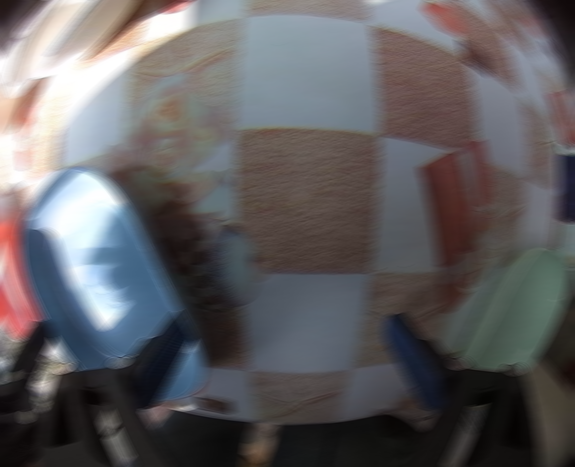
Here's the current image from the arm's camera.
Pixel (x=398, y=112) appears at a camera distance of nine centimetres.
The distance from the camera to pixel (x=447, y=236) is ten centimetres.
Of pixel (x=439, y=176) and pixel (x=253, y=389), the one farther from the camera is pixel (x=253, y=389).
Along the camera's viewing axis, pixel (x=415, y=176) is nine centimetres out.
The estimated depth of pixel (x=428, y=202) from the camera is nine centimetres.
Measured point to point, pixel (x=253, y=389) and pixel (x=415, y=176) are sixteen centimetres apart.
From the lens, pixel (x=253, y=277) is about eleven centimetres away.
